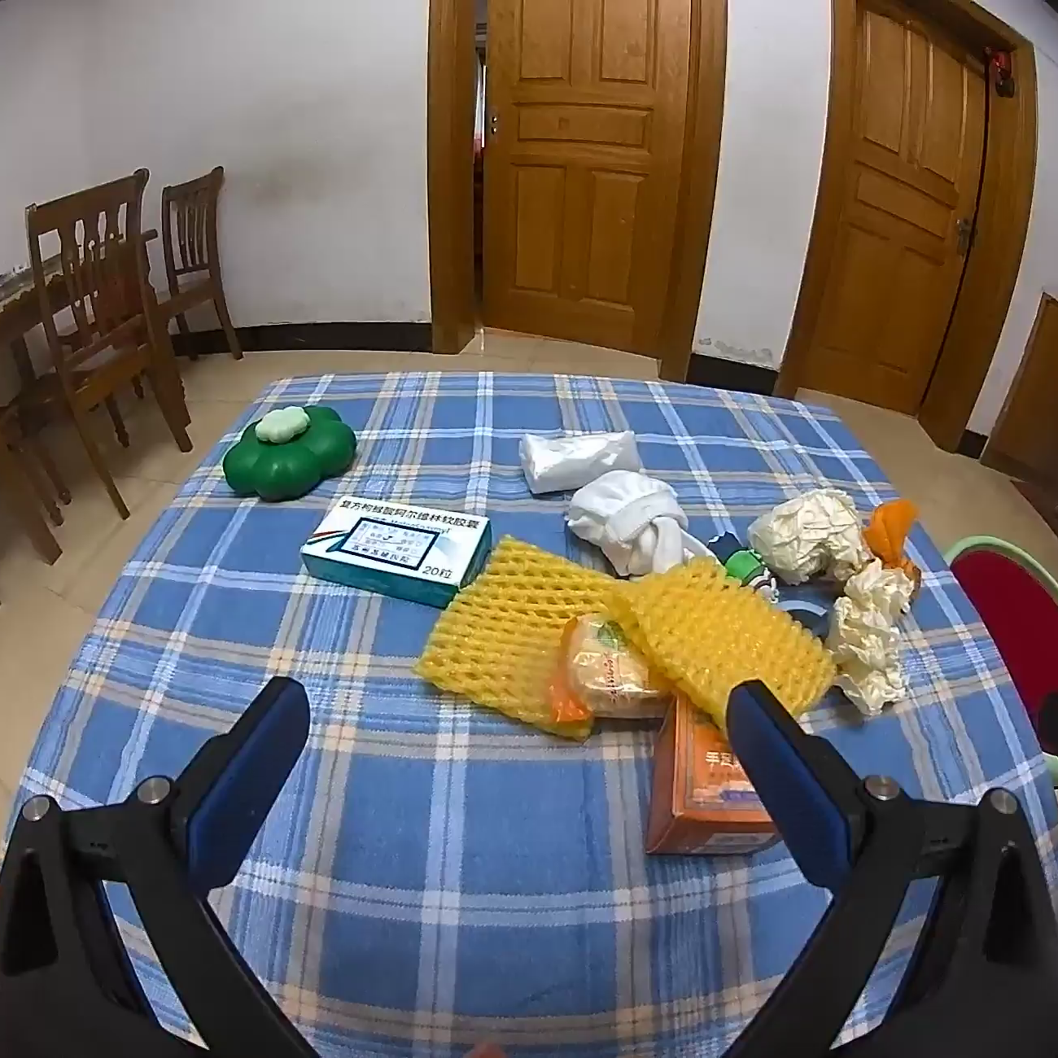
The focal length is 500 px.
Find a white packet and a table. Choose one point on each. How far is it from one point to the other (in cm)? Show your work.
White packet: at (576, 456), depth ≈ 29.9 cm
Table: at (446, 855), depth ≈ 15.4 cm
Difference in the image plane ≈ 17.5 cm
Depth difference = 29.9 - 15.4 = 14.5 cm
Total distance = √(difference in the image plane² + depth difference²) = √(17.5² + 14.5²) = 22.7 cm
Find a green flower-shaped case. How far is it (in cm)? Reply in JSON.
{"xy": [291, 456], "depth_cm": 29.4}
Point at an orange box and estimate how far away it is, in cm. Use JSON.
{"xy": [698, 798], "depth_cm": 13.0}
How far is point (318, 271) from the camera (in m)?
1.712
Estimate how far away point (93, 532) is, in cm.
109.7
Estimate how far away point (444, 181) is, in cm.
140.9
